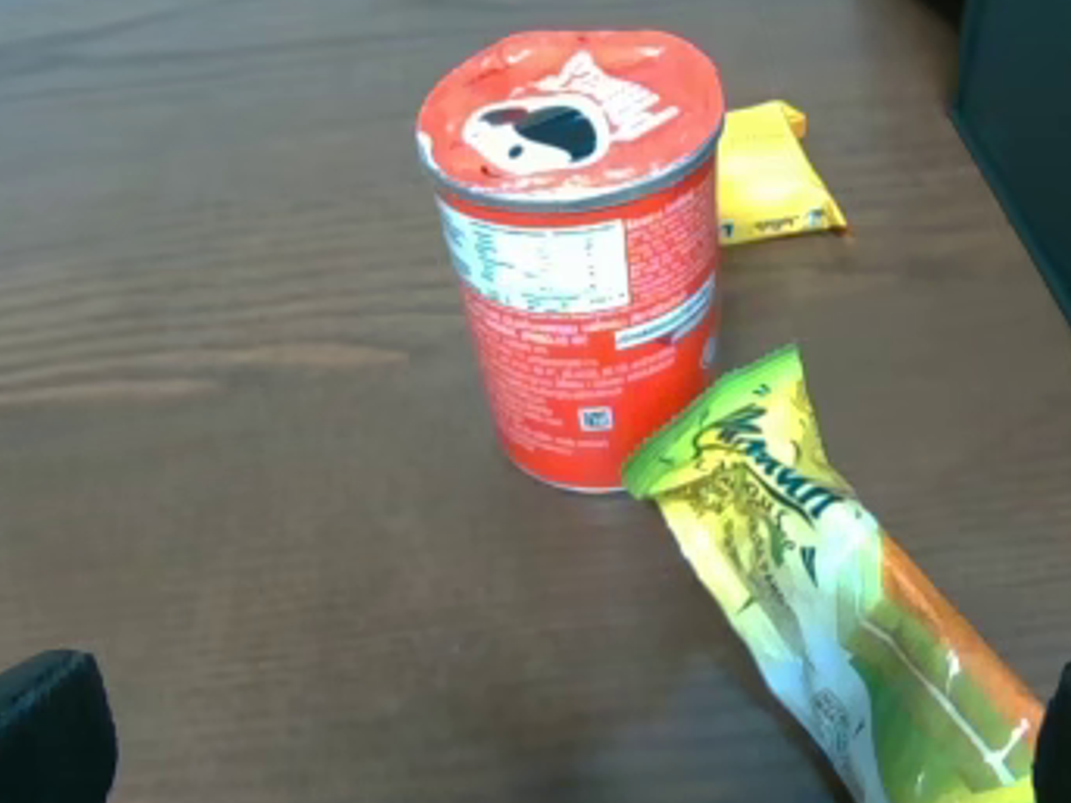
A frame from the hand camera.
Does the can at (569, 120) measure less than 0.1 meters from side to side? Yes
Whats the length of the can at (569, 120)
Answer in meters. 0.118
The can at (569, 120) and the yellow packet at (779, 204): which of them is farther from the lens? yellow packet
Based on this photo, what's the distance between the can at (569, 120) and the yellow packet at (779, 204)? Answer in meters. 0.132
